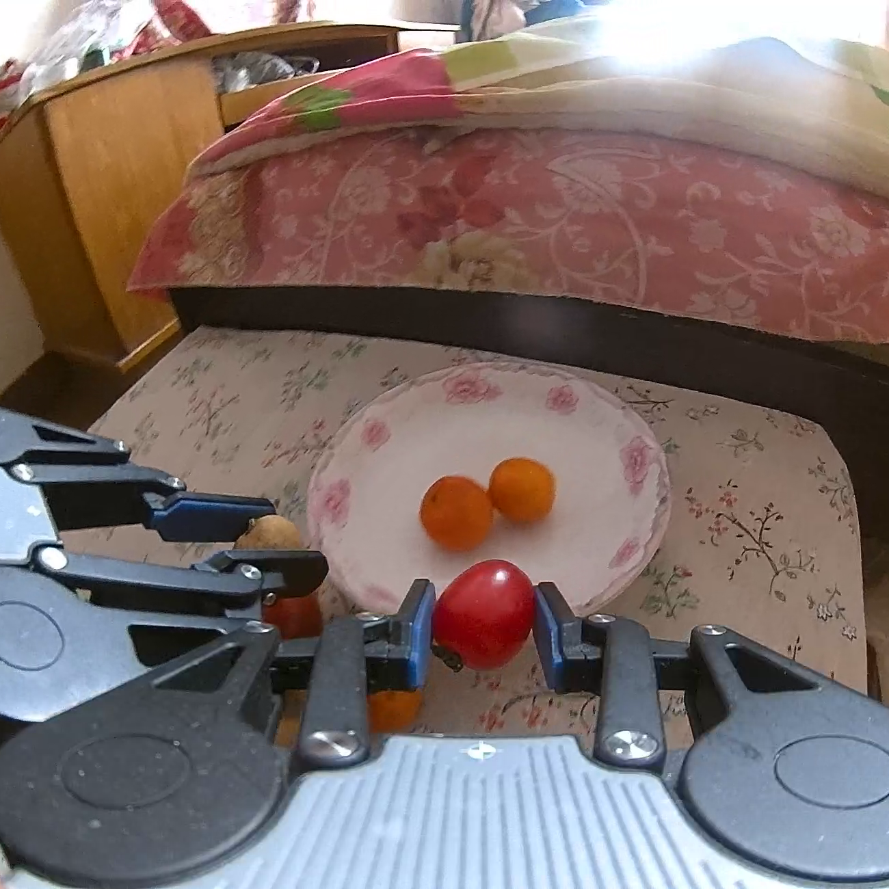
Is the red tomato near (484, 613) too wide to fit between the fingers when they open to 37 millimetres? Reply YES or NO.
NO
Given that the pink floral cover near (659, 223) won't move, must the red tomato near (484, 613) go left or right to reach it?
Right
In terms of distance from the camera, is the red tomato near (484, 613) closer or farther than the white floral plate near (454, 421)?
Closer
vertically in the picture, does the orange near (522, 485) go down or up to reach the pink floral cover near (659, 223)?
Up
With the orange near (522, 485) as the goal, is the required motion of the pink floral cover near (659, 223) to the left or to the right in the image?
Left
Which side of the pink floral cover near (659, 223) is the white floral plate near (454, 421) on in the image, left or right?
Left
